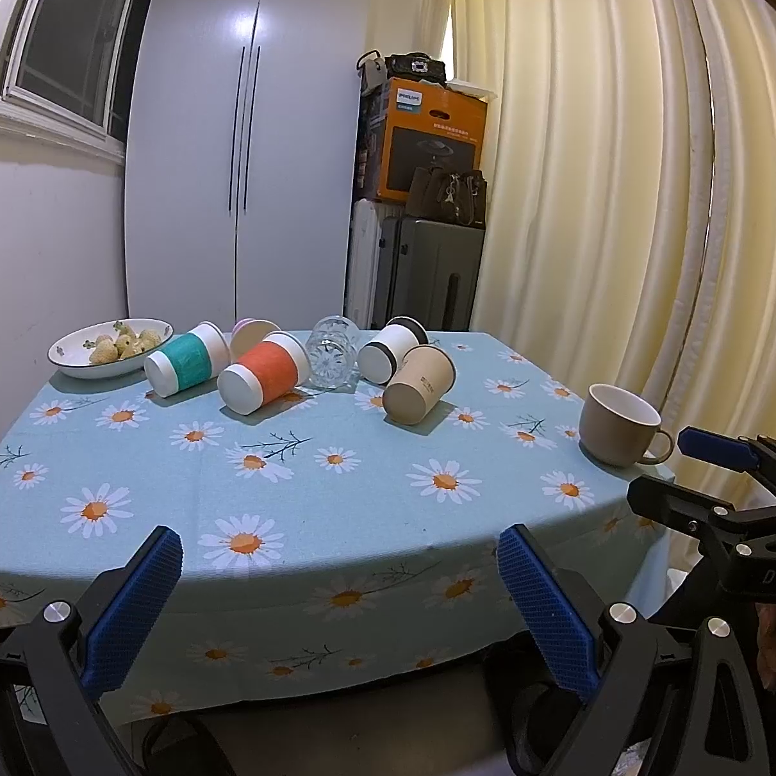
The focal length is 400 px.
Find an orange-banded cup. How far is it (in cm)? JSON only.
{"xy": [264, 381], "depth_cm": 40.9}
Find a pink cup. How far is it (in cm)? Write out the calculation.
Position in the image: (252, 333)
Endpoints: (228, 348), (266, 320)
Apparent span = √((266 − 228)² + (348 − 320)²) = 47 px
Actual span ≈ 5.9 cm
Distance from the camera = focal length × actual span ÷ apparent span = 400 × 5.9 ÷ 47 = 50.2 cm
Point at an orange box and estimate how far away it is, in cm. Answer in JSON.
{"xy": [434, 149], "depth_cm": 125.5}
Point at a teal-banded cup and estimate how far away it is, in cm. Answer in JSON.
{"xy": [184, 367], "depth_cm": 43.1}
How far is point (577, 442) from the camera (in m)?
0.427
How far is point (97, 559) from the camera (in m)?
0.232
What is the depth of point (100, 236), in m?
1.179
